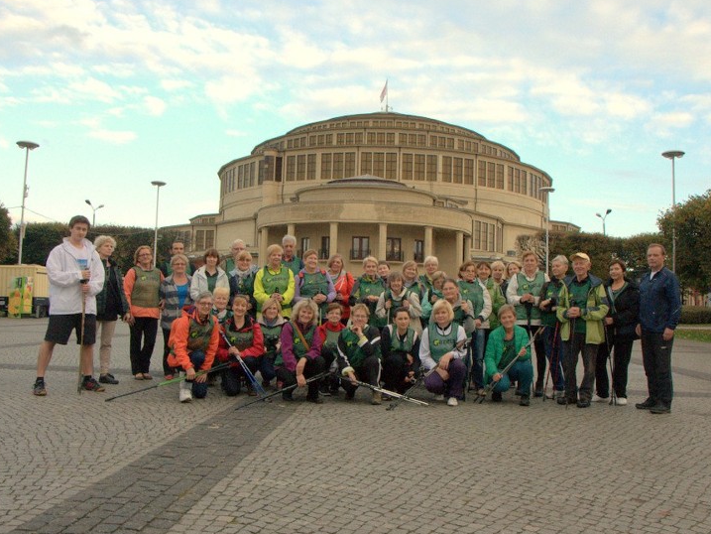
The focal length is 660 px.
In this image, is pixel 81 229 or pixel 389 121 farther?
pixel 389 121

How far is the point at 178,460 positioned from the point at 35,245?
6214 cm

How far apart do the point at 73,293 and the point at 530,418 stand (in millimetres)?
5937

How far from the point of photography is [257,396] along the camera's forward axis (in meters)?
8.77

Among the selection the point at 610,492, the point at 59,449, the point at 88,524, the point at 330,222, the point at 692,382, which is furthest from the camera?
the point at 330,222

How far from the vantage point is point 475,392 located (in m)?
9.92

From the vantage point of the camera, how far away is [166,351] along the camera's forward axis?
1012 cm

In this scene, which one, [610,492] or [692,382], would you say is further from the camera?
[692,382]

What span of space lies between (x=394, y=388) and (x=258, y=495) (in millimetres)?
4772

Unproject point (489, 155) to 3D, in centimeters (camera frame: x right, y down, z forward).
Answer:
(1608, -1339, 7807)

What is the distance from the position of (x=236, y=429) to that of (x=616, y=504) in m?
3.68

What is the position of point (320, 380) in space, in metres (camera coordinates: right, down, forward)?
(-0.47, 1.53, 8.87)

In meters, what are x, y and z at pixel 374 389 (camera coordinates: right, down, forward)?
(0.24, 1.57, 8.39)

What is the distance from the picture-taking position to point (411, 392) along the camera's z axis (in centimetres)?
959

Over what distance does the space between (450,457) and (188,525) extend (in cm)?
251

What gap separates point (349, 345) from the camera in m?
8.78

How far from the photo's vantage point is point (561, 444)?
631 cm

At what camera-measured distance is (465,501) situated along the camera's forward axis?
4.42 m

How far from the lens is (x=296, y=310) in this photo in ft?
28.6

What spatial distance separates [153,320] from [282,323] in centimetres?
208

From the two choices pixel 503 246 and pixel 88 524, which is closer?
pixel 88 524

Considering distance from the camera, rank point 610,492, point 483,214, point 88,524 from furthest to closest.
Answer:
point 483,214, point 610,492, point 88,524

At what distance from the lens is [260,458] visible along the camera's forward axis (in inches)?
215
